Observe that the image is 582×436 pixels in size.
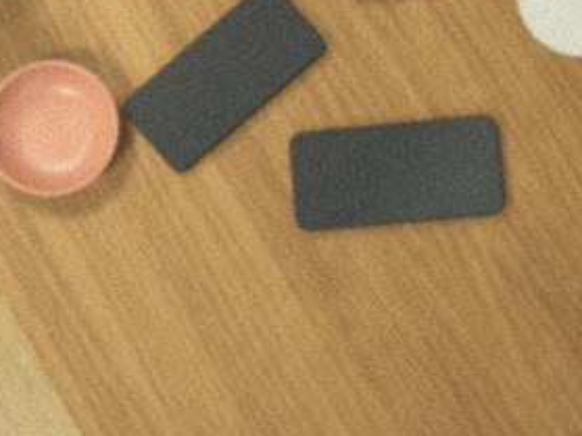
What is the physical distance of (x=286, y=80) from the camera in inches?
36.23

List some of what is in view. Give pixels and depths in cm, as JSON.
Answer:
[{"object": "phone", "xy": [397, 174], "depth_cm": 91.0}, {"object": "bowl", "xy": [51, 128], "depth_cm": 92.9}]

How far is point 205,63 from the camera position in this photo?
92.4 centimetres

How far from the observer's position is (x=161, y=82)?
92.4 cm

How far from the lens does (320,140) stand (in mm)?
915

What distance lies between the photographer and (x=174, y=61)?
925 mm

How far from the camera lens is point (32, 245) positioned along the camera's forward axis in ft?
3.04

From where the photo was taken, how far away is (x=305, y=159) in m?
0.91

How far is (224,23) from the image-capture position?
92.6 cm
